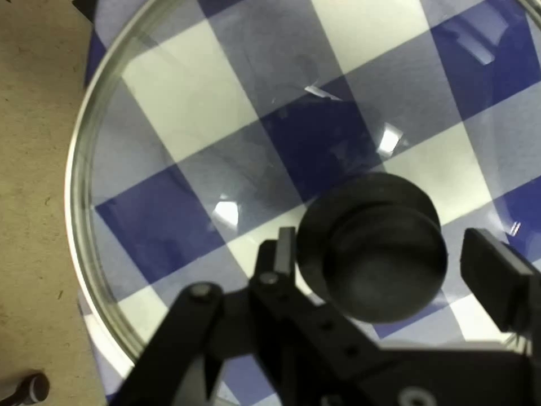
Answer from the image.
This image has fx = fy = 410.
Assess if the round black knob at (381, 270) is at a larger distance from the camera than the lid at (224, 141). Yes or no?

No

Assess if the spot at pixel (241, 102) is at a larger distance from the camera than the spot at pixel (527, 277). Yes or no?

Yes

Assess if the spot at pixel (97, 70) is at a larger distance from the camera than the spot at pixel (47, 38). Yes or no?

No

Give me the range from the camera to the spot at pixel (255, 80). No need to be exact.

Around 175 millimetres

Distance from the spot at pixel (241, 102) to the round black knob at (381, 270)? No need to be exact.

Around 91 millimetres

What's the camera depth reading for the spot at pixel (345, 107)? No need to be exact.

Around 180 millimetres

How far into the scene is the spot at pixel (268, 225), counting from the camera? No need to be exact.

Around 195 millimetres

